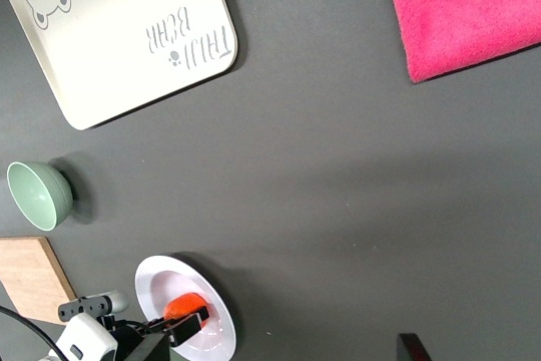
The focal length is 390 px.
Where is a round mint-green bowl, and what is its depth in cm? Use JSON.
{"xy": [54, 198], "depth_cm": 66.9}
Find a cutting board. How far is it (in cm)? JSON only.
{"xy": [25, 264], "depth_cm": 94.1}
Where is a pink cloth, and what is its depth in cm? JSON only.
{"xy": [464, 17], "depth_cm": 31.0}
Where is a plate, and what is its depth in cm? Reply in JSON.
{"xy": [163, 278], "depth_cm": 66.0}
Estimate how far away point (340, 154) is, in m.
0.432
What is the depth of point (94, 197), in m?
0.699
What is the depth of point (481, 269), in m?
0.406
